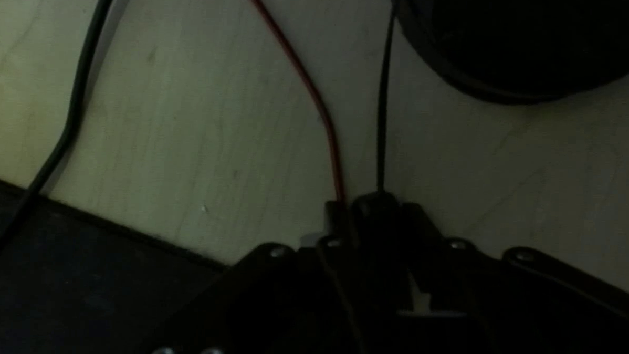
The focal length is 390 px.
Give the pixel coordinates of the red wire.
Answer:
(330, 128)

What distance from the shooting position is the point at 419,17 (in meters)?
0.146

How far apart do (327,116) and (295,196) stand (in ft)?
0.124

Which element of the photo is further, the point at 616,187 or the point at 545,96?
the point at 616,187

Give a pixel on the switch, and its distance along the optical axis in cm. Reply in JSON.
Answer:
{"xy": [376, 204], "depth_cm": 16.0}

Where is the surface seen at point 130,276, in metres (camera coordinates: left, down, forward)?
(0.084, 0.045, 0.174)

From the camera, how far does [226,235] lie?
0.173 m

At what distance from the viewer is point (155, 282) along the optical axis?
0.175 meters

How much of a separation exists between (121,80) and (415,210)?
13.5 cm

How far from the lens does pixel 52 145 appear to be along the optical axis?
16.6 centimetres

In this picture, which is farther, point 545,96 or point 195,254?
point 195,254

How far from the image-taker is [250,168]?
169 millimetres

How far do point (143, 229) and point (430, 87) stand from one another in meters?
0.141

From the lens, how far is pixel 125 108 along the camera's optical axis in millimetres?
164

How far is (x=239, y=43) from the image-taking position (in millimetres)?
162

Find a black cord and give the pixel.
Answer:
(383,108)

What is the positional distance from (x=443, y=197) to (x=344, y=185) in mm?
45

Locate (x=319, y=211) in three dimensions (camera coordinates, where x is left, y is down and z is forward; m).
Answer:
(-0.002, 0.016, 0.172)

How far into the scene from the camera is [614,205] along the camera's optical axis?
6.92 inches
